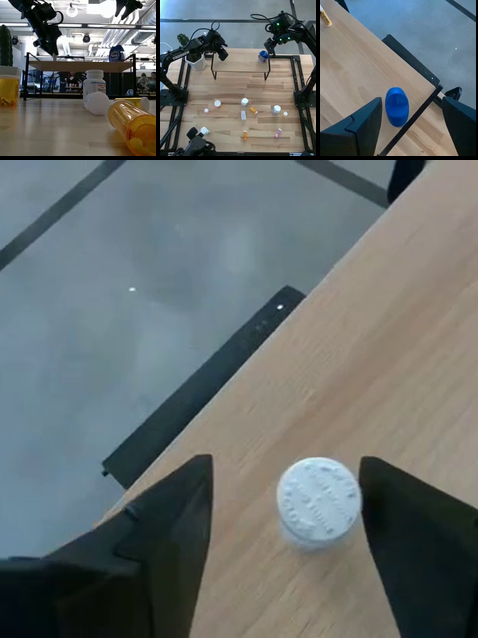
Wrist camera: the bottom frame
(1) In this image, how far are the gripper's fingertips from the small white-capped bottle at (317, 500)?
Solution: 2.0 centimeters
